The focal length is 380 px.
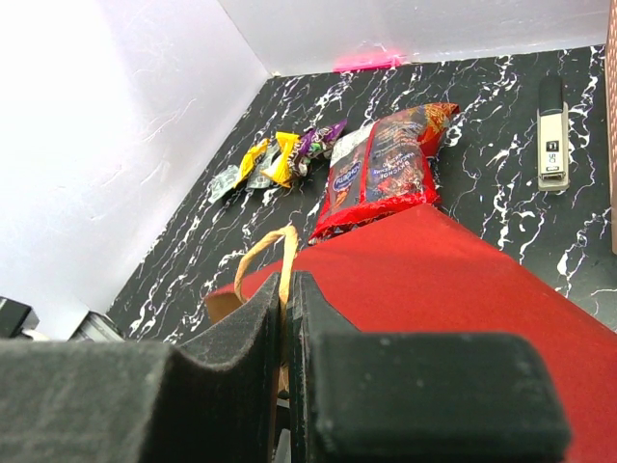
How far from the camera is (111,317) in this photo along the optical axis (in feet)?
2.56

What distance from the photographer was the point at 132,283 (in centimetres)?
80.7

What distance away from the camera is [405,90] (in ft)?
2.30

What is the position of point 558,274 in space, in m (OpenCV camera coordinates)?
(0.273, 0.043, 0.410)

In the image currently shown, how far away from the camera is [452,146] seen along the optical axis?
57.7 cm

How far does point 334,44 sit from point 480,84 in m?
0.35

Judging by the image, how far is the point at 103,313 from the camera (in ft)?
2.68

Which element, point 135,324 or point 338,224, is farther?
point 135,324

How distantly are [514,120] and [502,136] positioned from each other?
0.03m

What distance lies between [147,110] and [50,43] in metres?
0.20

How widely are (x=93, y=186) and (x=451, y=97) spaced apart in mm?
703

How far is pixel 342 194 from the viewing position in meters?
0.57

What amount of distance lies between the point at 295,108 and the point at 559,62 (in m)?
0.50

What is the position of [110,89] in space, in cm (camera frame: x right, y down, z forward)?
(-39.8, -29.2, 75.3)

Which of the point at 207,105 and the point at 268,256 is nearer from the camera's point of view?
the point at 268,256

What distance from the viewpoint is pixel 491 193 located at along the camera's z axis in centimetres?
50.3

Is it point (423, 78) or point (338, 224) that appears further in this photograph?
point (423, 78)

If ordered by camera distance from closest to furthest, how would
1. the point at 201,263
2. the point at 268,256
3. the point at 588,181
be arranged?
1. the point at 588,181
2. the point at 268,256
3. the point at 201,263

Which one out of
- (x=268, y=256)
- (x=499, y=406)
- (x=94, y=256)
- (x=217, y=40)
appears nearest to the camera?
(x=499, y=406)

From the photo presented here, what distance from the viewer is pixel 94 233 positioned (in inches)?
30.92

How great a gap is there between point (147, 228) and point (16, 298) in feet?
0.90

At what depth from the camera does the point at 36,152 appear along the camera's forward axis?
2.245 ft

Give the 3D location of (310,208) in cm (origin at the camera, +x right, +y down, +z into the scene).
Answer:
(0.3, -4.5, 65.7)
